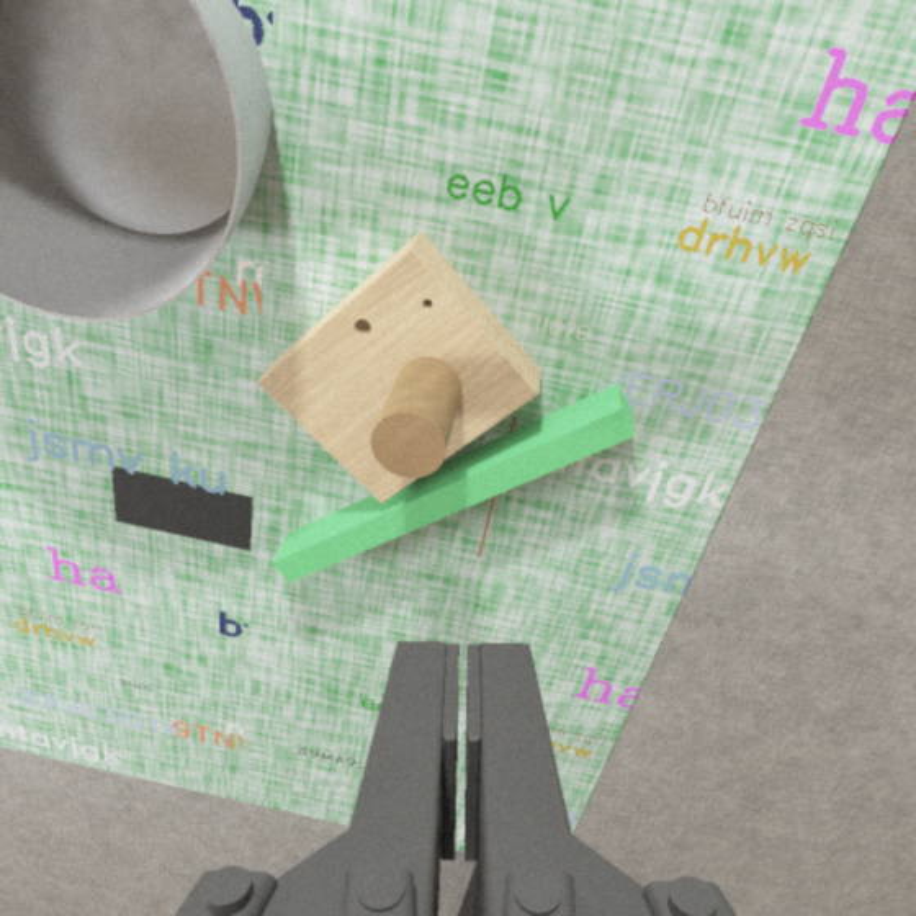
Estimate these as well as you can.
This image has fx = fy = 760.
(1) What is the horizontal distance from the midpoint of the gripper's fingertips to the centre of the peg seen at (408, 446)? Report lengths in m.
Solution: 0.059
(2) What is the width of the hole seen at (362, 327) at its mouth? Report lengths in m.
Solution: 0.007
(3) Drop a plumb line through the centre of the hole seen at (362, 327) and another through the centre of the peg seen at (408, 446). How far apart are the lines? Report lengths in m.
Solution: 0.037
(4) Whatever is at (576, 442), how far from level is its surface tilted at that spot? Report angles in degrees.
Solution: 0
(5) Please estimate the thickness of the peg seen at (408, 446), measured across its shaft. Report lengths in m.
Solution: 0.028
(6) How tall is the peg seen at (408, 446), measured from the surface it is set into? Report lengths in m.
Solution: 0.049
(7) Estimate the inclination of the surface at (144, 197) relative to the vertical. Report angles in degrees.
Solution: 90
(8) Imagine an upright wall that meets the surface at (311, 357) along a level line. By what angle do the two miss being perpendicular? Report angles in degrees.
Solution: 0
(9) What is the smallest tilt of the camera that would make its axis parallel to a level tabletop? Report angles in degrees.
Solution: 58
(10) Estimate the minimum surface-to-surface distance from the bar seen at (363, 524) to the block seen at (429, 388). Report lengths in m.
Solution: 0.005
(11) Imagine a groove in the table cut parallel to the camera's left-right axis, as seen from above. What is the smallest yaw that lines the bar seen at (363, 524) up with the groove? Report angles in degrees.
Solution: 31
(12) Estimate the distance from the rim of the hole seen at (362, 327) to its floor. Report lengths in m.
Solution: 0.006
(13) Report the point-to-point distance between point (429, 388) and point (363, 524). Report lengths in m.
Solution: 0.100
